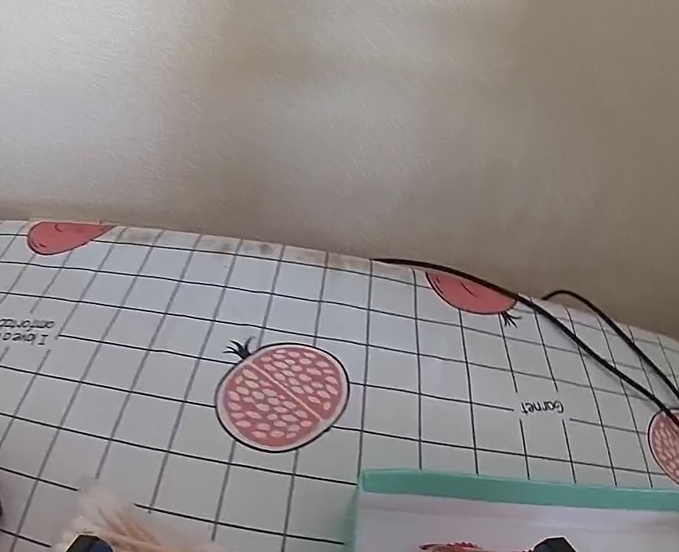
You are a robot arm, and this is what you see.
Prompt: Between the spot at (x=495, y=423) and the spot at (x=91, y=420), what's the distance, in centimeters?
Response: Around 20.3 cm, point to point.

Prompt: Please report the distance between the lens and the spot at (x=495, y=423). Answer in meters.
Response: About 0.238 m from the camera.

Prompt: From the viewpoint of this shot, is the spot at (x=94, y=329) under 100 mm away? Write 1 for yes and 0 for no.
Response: 0

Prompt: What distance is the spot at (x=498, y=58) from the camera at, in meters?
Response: That's 0.305 m.

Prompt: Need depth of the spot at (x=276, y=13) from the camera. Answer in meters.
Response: Its depth is about 0.304 m.

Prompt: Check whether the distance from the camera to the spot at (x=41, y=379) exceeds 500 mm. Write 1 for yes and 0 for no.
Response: 0

